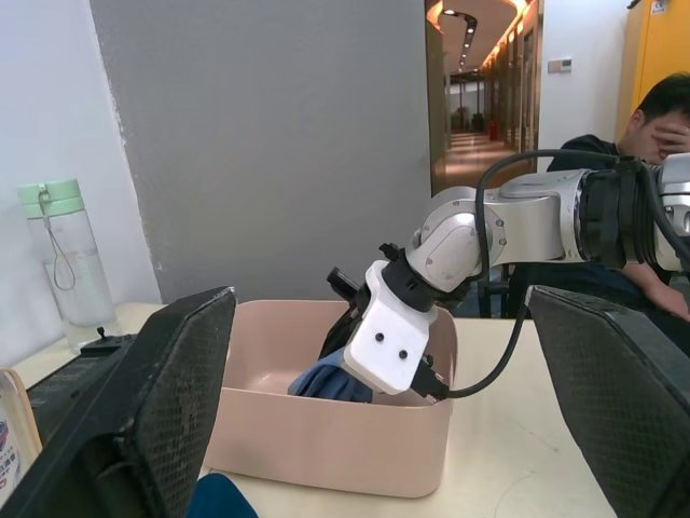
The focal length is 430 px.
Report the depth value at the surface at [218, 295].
Around 9.2cm.
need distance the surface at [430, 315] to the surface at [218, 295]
Around 23.0cm.
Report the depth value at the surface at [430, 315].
Around 30.2cm.
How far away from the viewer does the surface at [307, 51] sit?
Around 65.5cm.
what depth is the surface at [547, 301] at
Around 9.2cm.
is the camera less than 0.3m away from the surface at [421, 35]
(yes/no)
No.
